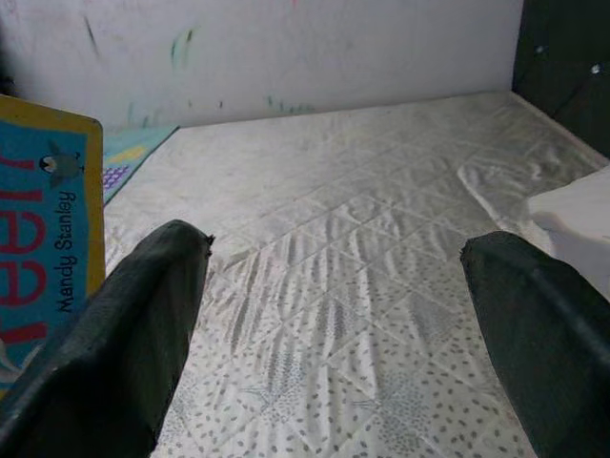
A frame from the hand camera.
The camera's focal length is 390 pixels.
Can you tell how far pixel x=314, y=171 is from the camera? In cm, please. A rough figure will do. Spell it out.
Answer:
one hundred one centimetres
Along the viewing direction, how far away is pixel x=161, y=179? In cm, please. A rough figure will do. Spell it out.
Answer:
one hundred ten centimetres
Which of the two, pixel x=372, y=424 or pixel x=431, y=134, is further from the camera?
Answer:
pixel x=431, y=134
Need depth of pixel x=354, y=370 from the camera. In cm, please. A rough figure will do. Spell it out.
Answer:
fifty-two centimetres
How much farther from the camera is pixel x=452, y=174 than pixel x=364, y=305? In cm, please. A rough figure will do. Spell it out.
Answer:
twenty-nine centimetres
